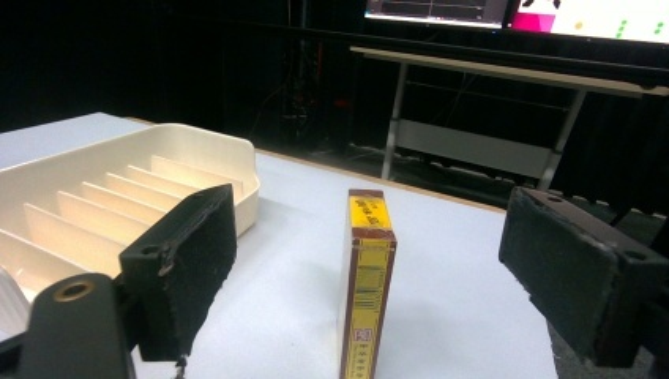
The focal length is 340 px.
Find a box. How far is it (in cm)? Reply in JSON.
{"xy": [366, 280], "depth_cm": 19.2}
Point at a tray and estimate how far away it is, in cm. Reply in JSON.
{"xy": [97, 207], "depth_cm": 29.2}
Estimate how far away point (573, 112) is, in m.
1.421
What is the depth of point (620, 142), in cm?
174.0
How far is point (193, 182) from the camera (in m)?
0.371
